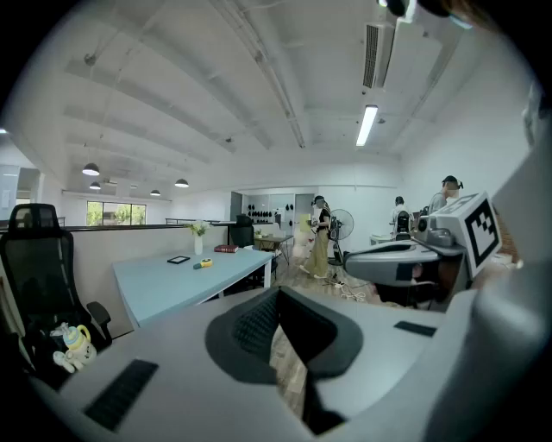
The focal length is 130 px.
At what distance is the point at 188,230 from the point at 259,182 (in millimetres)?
3302

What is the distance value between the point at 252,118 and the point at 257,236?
9.726 ft

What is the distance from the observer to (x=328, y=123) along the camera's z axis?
2.581 meters

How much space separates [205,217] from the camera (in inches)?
204.63

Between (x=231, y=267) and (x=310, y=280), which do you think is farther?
(x=310, y=280)

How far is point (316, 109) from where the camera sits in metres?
2.196

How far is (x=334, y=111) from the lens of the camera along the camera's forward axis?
2.153m

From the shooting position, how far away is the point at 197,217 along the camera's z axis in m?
5.395

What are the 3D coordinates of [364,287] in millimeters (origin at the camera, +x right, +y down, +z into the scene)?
(1534, 1126, 1862)

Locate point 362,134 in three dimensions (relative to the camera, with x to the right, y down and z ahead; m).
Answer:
(1.701, -1.727, 1.981)

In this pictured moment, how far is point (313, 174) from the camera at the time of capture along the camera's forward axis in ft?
11.781

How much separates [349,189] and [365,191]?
17.42 inches

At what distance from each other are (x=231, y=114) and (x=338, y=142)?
2.950 meters

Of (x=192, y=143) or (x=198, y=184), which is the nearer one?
(x=192, y=143)

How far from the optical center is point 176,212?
19.407 ft

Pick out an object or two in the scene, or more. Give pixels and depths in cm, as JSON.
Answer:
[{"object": "standing fan", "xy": [343, 224], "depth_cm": 311.4}]

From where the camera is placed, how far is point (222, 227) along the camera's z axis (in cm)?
172.9

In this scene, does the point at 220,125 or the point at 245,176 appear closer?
the point at 220,125
